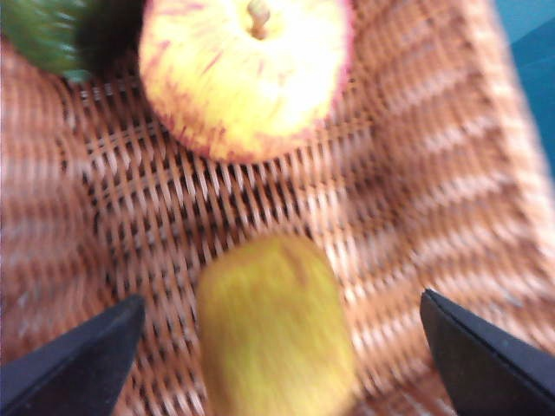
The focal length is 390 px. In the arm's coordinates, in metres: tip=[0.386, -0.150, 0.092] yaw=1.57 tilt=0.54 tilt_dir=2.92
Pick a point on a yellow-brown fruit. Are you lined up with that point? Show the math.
Yellow-brown fruit: pixel (273, 333)
Spot straight below the gripper: (287, 303)
Gap right in the image ~ -0.005 m
Gap up in the image ~ -0.009 m
Image right, in the arm's axes = (cos(yaw), sin(yaw)) = (cos(1.57), sin(1.57)) = (0.001, 1.000)
Image up, in the arm's axes = (-sin(yaw), cos(yaw)) = (-1.000, 0.001)
Move = gap right * image right + gap up * image up = -0.005 * (0.001, 1.000) + (-0.009) * (-1.000, 0.001) = (0.009, -0.005) m
Goal = tip + move = (0.386, -0.150) + (0.009, -0.005) = (0.395, -0.155) m
Length of the move = sqrt(0.009**2 + (-0.005)**2) = 0.010 m
Lined up (within 0.02 m)? 0.010 < 0.02, so yes
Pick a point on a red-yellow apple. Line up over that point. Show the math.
Red-yellow apple: pixel (247, 73)
Spot straight below the gripper: (287, 303)
Gap right in the image ~ -0.014 m
Gap up in the image ~ 0.066 m
Image right, in the arm's axes = (cos(yaw), sin(yaw)) = (cos(1.57), sin(1.57)) = (0.001, 1.000)
Image up, in the arm's axes = (-sin(yaw), cos(yaw)) = (-1.000, 0.001)
Move = gap right * image right + gap up * image up = -0.014 * (0.001, 1.000) + 0.066 * (-1.000, 0.001) = (-0.066, -0.014) m
Goal = tip + move = (0.386, -0.150) + (-0.066, -0.014) = (0.320, -0.164) m
Length of the move = sqrt((-0.066)**2 + (-0.014)**2) = 0.067 m
Lined up before moving (within 0.02 m)? 0.067 >= 0.02, so no
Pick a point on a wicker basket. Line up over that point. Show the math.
Wicker basket: pixel (416, 173)
Spot straight below the gripper: (287, 303)
Gap right in the image ~ 0.062 m
Gap up in the image ~ 0.052 m
Image right, in the arm's axes = (cos(yaw), sin(yaw)) = (cos(1.57), sin(1.57)) = (0.001, 1.000)
Image up, in the arm's axes = (-sin(yaw), cos(yaw)) = (-1.000, 0.001)
Move = gap right * image right + gap up * image up = 0.062 * (0.001, 1.000) + 0.052 * (-1.000, 0.001) = (-0.052, 0.062) m
Goal = tip + move = (0.386, -0.150) + (-0.052, 0.062) = (0.334, -0.088) m
Length of the move = sqrt((-0.052)**2 + 0.062**2) = 0.081 m
Lined up before moving (within 0.02 m)? 0.081 >= 0.02, so no
